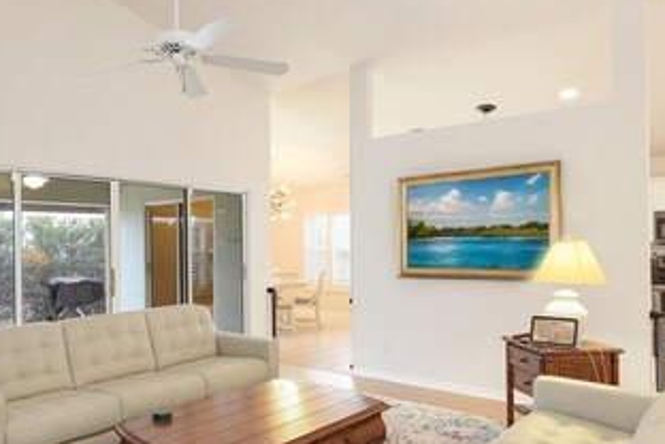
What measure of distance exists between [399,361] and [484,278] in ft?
3.87

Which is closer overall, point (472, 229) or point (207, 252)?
point (472, 229)

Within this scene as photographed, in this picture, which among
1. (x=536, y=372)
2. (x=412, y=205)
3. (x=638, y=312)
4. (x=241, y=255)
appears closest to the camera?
(x=536, y=372)

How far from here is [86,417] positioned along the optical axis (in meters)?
2.96

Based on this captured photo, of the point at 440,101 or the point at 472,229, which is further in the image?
the point at 440,101

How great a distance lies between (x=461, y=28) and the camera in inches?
196

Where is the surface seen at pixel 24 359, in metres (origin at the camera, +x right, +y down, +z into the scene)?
(-1.92, 0.86, 3.22)

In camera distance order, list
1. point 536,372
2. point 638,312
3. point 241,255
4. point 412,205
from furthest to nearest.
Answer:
point 241,255 > point 412,205 > point 638,312 > point 536,372

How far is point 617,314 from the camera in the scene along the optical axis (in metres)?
4.54

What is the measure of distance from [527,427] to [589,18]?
338 centimetres

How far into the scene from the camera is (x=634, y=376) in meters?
4.47

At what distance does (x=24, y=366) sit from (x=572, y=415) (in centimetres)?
306

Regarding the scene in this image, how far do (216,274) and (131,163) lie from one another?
1.72 meters

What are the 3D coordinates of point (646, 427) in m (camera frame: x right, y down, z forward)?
(0.84, 0.57, 1.69)

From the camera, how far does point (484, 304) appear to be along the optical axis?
5106 millimetres

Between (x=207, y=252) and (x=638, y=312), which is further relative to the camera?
(x=207, y=252)

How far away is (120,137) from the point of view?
196 inches

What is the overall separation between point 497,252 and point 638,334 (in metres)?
1.13

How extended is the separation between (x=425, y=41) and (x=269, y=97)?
217cm

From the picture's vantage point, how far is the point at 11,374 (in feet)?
10.3

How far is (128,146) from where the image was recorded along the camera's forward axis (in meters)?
5.07

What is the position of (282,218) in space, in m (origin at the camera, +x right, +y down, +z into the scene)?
(-1.07, -0.05, 11.03)

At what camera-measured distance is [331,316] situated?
10.3 metres
